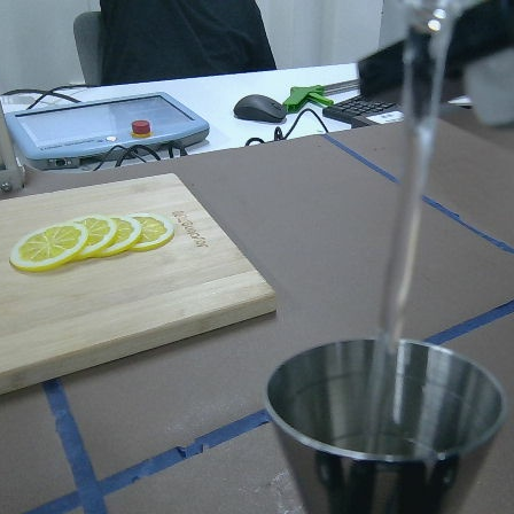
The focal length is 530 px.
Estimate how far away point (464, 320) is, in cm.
41.3
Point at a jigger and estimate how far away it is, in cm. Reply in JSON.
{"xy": [392, 498], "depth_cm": 12.5}
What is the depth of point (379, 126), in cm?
77.3
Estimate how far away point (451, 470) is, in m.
0.127
